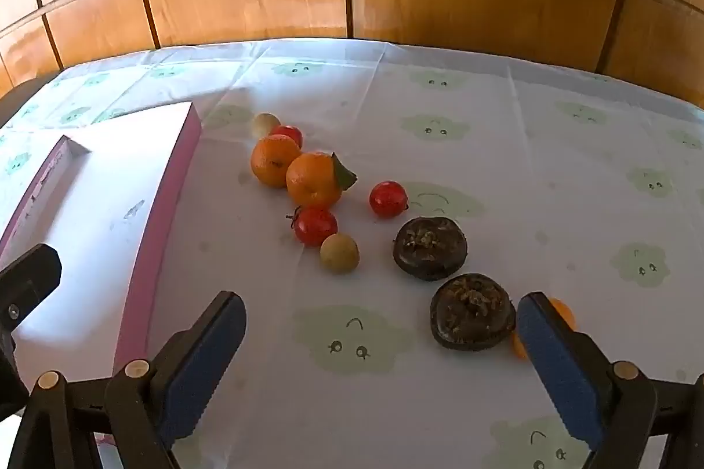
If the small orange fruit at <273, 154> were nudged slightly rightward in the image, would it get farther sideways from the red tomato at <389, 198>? no
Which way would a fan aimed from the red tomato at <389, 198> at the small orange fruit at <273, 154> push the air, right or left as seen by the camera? left
